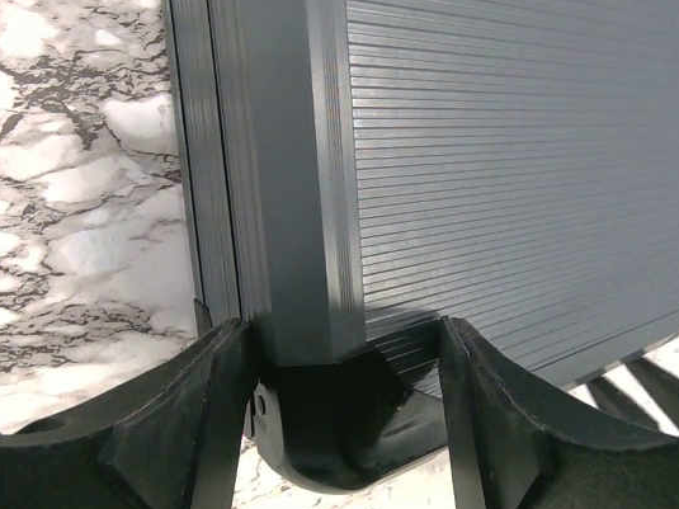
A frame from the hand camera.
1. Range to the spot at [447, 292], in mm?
145 mm
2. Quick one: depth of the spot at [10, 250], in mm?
172 mm
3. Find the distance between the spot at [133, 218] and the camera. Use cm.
19.0 cm
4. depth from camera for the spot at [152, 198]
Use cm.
19.3 cm
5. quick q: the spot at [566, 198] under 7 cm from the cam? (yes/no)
no
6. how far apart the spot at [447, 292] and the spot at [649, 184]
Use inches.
4.5 in
